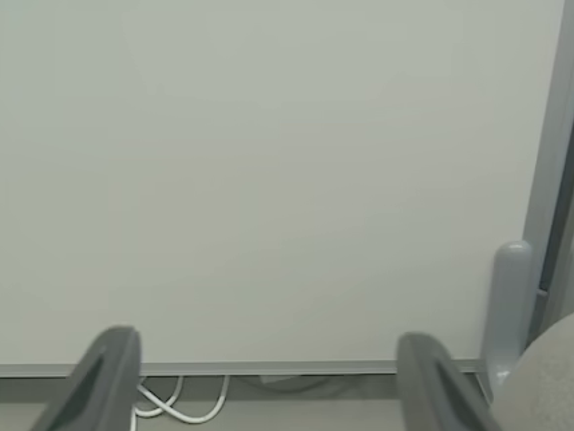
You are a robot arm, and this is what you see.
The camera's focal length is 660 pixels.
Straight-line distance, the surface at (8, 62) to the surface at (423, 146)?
40.8 cm

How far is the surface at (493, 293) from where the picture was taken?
74.0 cm

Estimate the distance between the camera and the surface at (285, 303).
75.1 cm

